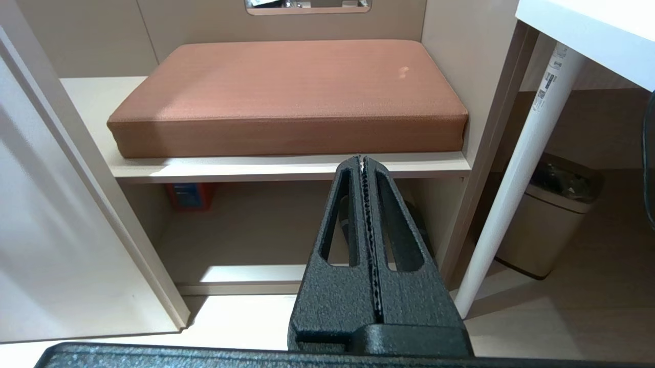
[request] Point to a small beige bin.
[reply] (x=547, y=214)
